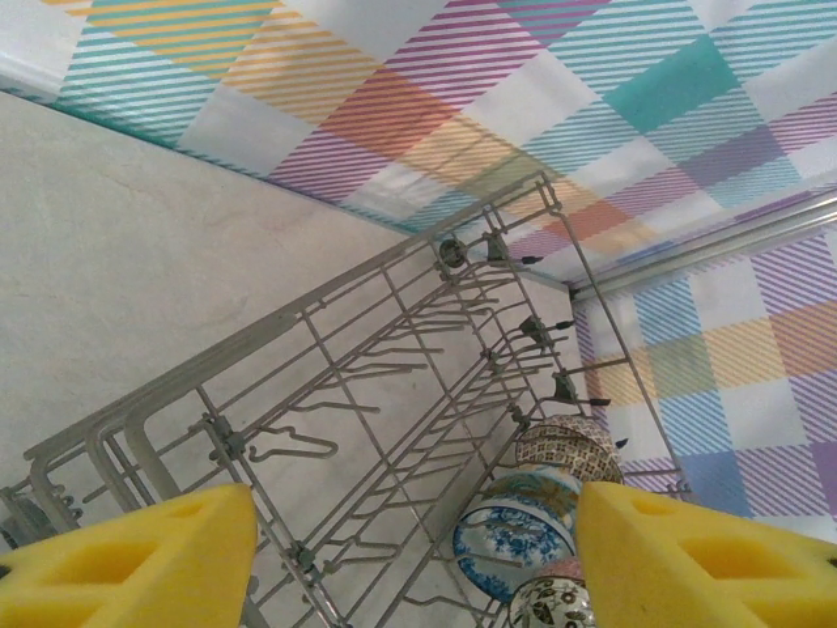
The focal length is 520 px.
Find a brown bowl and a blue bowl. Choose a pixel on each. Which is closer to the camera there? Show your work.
Brown bowl: at (569, 445), depth ≈ 52.3 cm
Blue bowl: at (517, 530), depth ≈ 45.8 cm
Comparison: 45.8 < 52.3
Closer: blue bowl
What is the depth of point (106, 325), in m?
0.35
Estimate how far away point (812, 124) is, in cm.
51.4
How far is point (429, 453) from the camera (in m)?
0.52
